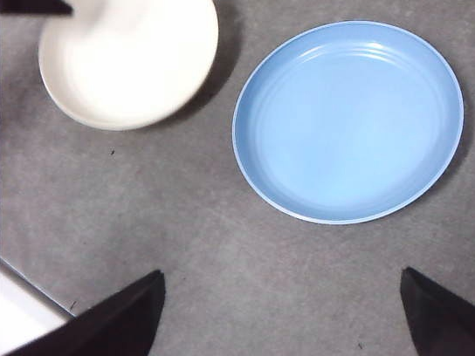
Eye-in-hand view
> In the real world, how wide is the blue plate at (348,118)?
Probably around 19.8 centimetres.
> For the blue plate at (348,118) and the white plate at (123,64), whose distance to the camera is larger?
The white plate is deeper.
> Between the blue plate at (348,118) and the white plate at (123,64), how far is it?
I'd say 27.1 centimetres.
